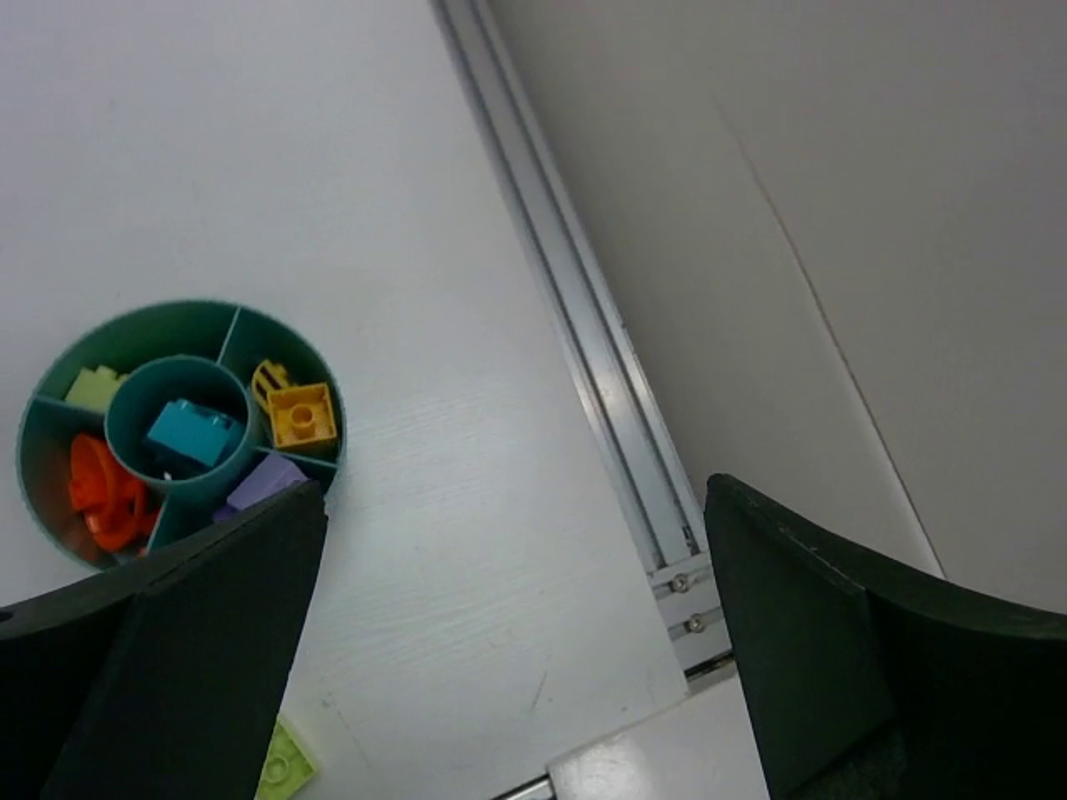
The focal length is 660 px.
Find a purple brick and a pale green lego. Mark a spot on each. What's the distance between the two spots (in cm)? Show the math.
Purple brick: pixel (275, 474), depth ≈ 31.6 cm
Pale green lego: pixel (94, 387), depth ≈ 33.1 cm
Difference in the image plane ≈ 10.8 cm
Depth difference = 33.1 − 31.6 = 1.5 cm
Total distance = √(difference in the image plane² + depth difference²) = √(10.8² + 1.5²) = 10.9 cm
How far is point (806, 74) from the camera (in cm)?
36.0
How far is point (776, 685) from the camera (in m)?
0.105
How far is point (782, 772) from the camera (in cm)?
10.2
